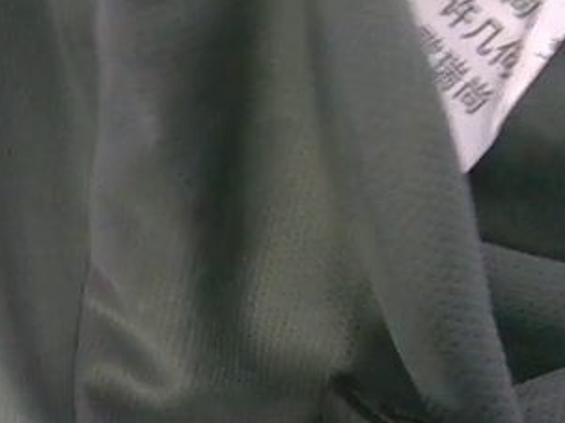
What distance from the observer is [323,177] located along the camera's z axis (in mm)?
129

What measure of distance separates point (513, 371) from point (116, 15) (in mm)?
84

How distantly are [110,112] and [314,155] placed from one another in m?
0.033

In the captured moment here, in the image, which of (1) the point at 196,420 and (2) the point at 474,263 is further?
(1) the point at 196,420

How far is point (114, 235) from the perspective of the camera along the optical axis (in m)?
0.133

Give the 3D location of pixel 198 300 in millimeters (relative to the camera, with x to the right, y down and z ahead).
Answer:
(-14, 15, 135)

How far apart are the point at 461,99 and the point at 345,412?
0.171 feet

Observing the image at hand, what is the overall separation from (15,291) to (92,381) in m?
0.022

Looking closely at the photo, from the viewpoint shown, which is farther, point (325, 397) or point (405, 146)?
point (325, 397)

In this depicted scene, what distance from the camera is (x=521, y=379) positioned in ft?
0.454

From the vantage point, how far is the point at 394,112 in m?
0.119

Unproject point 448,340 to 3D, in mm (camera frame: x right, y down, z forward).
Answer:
(22, 18, 118)

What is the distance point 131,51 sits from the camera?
0.413ft

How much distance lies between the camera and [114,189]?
13.1 cm

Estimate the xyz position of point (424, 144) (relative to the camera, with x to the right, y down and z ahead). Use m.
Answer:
(0.018, -0.009, 0.118)

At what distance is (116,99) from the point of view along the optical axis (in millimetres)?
128

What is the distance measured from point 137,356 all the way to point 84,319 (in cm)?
1.2

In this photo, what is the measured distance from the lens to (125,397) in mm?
138

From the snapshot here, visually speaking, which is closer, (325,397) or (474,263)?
(474,263)

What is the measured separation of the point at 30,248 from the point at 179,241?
0.099 ft

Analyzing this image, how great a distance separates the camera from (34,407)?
0.472ft
